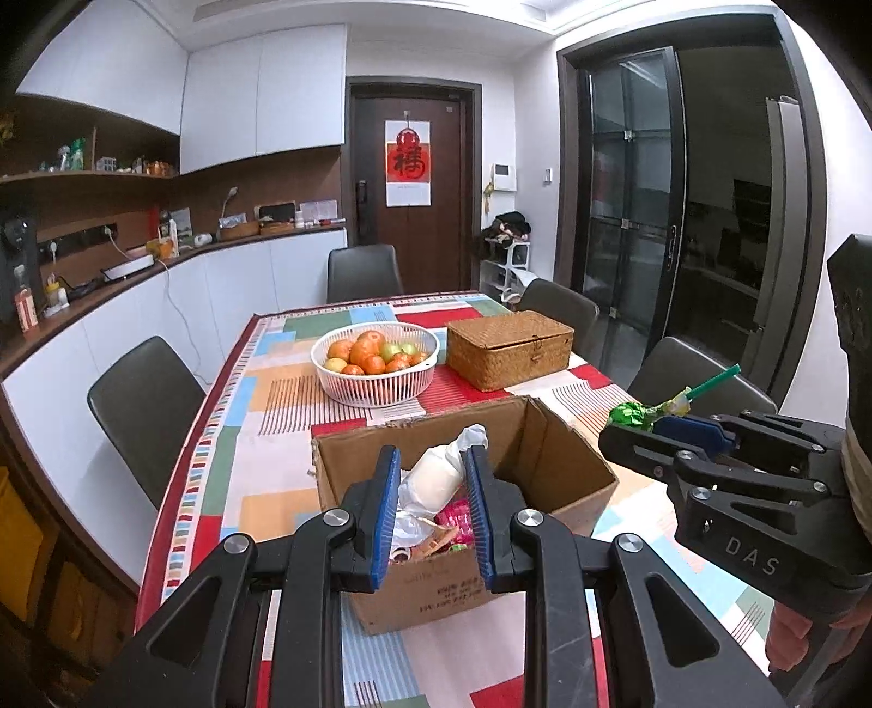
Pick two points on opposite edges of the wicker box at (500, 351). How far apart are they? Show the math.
True size ≈ 28.2 cm
Endpoints: (446, 359), (572, 342)
Size in pixels = √((572 - 446)² + (359 - 342)²) = 127 px
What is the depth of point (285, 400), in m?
0.62
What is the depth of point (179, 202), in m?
1.55
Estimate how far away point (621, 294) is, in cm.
161.9
